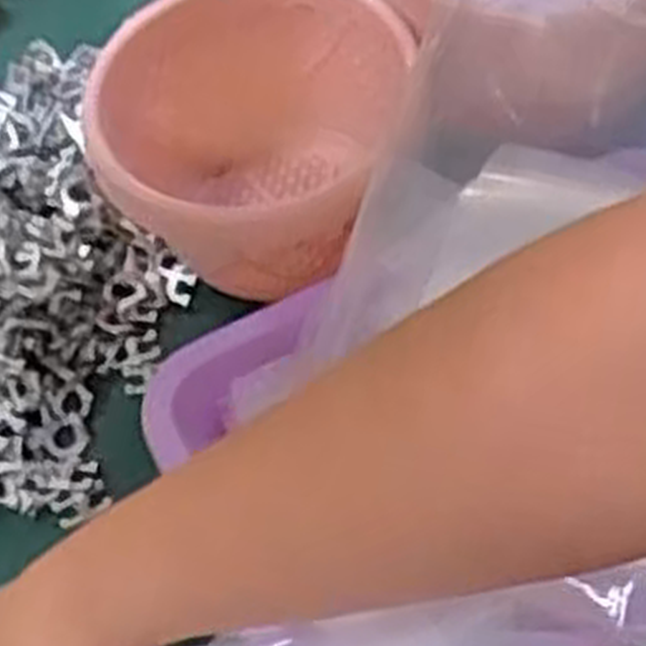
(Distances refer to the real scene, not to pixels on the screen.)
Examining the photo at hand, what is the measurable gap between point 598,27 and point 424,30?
7.6 centimetres

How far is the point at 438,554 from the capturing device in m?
0.33

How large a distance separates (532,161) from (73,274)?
22.5cm

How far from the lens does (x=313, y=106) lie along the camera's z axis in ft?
2.12

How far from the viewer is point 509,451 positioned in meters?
0.30

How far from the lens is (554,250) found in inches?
12.28

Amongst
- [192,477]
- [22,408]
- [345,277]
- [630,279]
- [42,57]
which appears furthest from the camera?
[42,57]

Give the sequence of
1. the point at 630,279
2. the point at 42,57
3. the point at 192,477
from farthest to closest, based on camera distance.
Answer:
the point at 42,57, the point at 192,477, the point at 630,279

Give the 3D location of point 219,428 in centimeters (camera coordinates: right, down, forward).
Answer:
(-4.3, 4.5, 52.1)

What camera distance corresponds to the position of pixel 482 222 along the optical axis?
0.51 metres

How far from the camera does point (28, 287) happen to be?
22.82 inches

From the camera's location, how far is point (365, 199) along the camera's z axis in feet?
1.69

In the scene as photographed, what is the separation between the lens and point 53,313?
0.59m

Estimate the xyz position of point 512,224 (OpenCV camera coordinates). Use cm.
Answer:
(7.7, -4.0, 50.4)

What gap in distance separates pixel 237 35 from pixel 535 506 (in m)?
0.37

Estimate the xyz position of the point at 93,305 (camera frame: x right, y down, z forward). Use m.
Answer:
(-0.110, -0.007, 0.608)

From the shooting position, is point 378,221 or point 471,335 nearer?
point 471,335

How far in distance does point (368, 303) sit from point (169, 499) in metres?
0.17

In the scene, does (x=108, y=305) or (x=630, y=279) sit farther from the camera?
(x=108, y=305)

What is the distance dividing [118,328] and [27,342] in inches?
1.86

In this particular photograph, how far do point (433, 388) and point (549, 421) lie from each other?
1.42 inches

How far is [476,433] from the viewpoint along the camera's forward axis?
0.999ft
